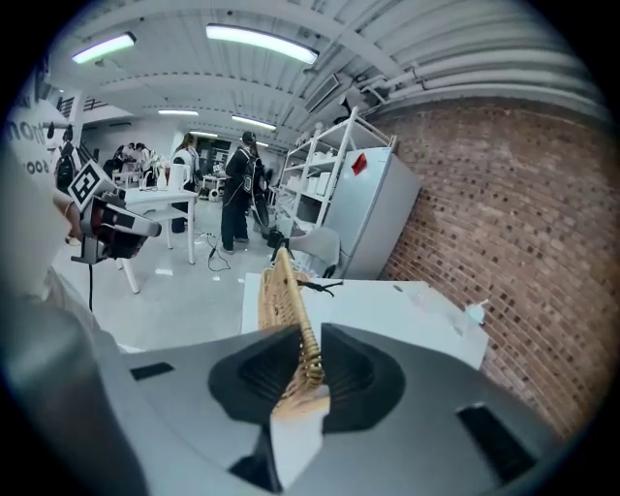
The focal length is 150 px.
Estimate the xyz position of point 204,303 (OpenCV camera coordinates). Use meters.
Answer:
(-0.938, 0.483, 1.083)

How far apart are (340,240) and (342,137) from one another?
1.390 meters

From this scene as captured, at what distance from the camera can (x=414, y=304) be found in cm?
60.0

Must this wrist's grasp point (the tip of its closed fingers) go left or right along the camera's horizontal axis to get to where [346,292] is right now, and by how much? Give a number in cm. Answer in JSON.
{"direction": "right", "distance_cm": 14.4}

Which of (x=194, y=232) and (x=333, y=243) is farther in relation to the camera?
(x=194, y=232)

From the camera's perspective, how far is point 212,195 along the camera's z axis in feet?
13.553

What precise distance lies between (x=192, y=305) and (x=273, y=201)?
4871mm

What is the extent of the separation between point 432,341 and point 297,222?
6.366 ft

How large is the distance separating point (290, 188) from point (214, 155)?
458.4 centimetres

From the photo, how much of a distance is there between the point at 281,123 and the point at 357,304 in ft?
16.520

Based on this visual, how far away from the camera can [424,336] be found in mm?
408

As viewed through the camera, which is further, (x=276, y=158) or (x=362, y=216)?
(x=276, y=158)

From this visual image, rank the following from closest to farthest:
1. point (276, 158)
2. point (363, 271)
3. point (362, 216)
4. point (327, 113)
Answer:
point (362, 216)
point (363, 271)
point (327, 113)
point (276, 158)

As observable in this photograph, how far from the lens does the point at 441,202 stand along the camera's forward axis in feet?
3.175

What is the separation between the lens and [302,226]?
181.2cm

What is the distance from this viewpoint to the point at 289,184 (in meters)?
2.895

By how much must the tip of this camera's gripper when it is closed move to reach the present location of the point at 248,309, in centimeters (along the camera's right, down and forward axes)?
(-15.5, 10.3, 23.9)

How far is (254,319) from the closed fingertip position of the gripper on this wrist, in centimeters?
28.2

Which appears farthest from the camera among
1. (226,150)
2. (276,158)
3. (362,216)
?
(276,158)

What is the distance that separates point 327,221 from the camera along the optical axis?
1413mm

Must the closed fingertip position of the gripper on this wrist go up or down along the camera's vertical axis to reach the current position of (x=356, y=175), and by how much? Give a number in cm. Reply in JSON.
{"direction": "up", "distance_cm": 64.8}

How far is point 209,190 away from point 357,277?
17.698 ft

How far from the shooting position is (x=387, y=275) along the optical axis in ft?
4.584

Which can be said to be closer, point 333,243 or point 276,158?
point 333,243

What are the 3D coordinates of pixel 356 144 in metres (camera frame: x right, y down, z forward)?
(0.594, -1.351, 1.613)

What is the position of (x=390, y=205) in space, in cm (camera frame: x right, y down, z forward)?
(62.4, -33.8, 103.7)

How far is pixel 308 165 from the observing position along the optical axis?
2.022 m
